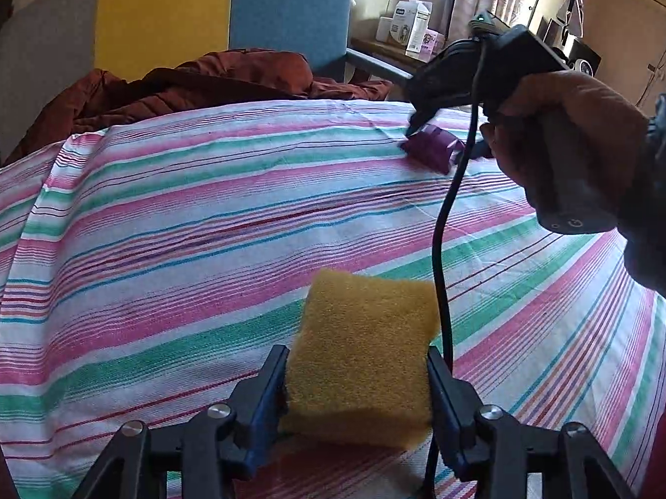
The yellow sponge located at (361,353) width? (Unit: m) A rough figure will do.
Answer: Looks like 0.05 m.
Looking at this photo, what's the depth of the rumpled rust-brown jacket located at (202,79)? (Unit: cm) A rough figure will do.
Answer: Approximately 34 cm.
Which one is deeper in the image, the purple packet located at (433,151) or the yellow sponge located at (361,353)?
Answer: The purple packet is the more distant one.
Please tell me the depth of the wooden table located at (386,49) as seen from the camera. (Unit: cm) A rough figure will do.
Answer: The depth is 86 cm.
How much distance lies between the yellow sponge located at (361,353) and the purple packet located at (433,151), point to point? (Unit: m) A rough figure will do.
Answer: It's about 0.24 m.
